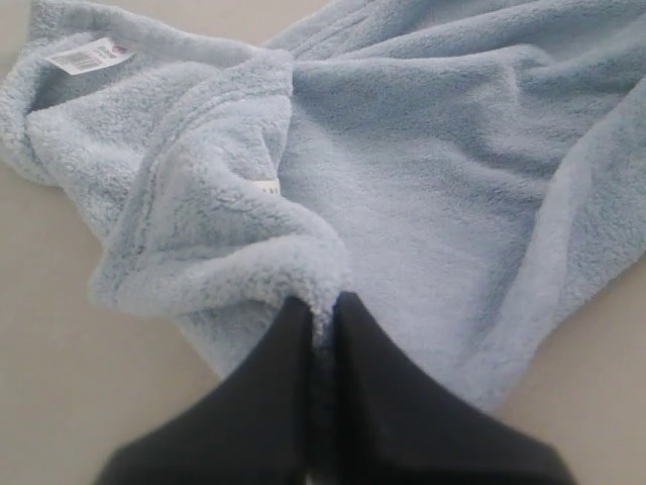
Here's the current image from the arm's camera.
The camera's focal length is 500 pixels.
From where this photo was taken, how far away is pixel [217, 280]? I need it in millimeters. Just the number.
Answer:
139
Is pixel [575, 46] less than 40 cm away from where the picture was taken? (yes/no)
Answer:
yes
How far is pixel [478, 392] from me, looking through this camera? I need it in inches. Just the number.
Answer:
7.7
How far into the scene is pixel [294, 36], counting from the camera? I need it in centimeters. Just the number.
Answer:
27.4
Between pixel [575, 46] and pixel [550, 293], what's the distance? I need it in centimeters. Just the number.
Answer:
13.3
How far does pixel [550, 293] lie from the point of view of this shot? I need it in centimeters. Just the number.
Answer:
20.3
